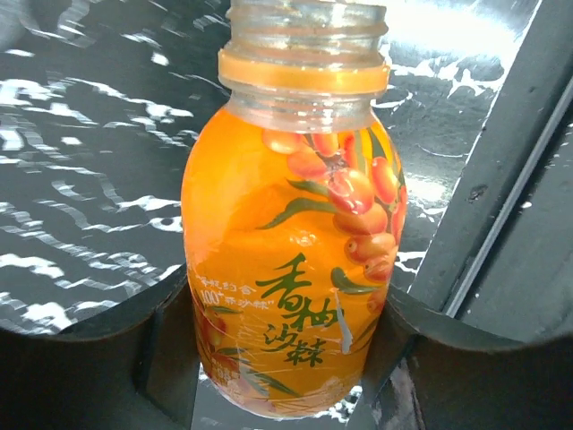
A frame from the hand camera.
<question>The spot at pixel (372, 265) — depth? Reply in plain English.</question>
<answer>From the lens, the spot at pixel (372, 265) is about 8.6 centimetres away.</answer>
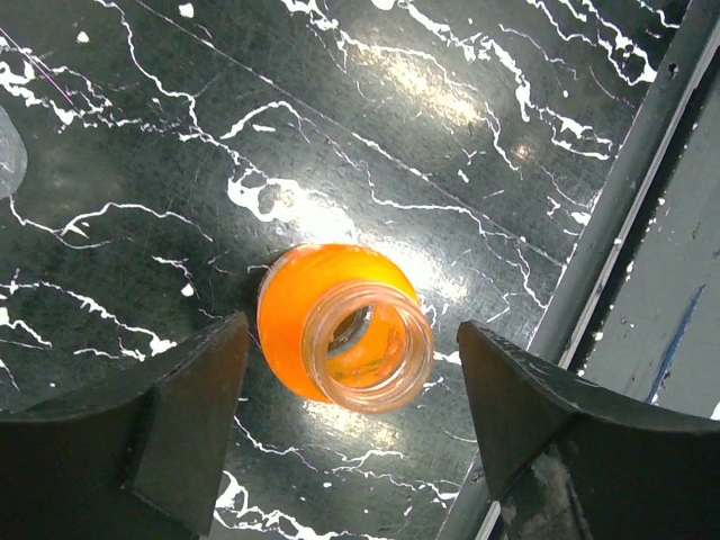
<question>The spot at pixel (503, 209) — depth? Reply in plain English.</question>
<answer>From the lens, the spot at pixel (503, 209) is about 26.3 centimetres away.</answer>
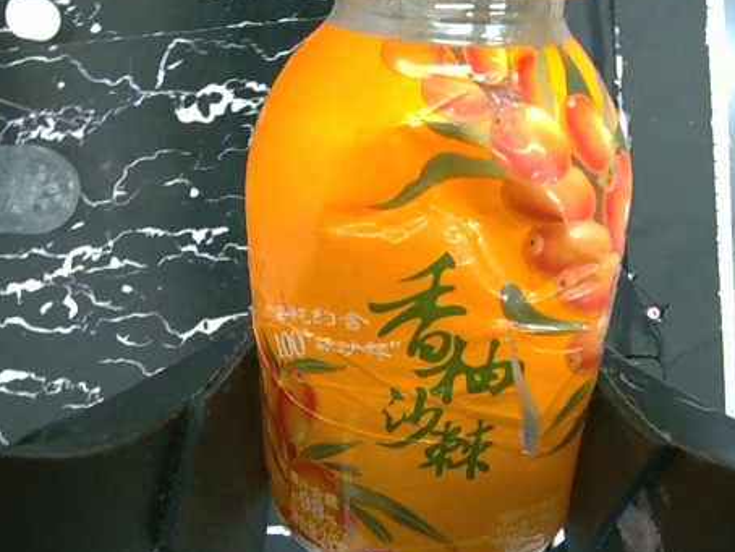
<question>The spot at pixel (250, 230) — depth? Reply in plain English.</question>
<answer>From the lens, the spot at pixel (250, 230) is about 9.9 centimetres away.</answer>
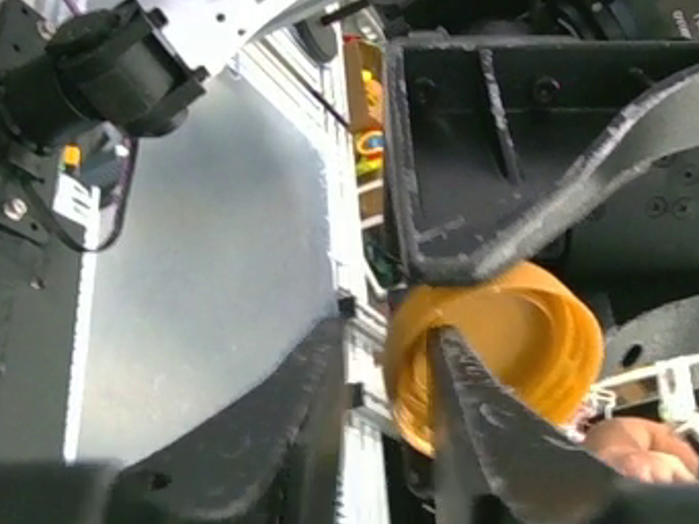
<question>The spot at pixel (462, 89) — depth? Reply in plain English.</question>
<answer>From the lens, the spot at pixel (462, 89) is about 18.9 centimetres away.</answer>
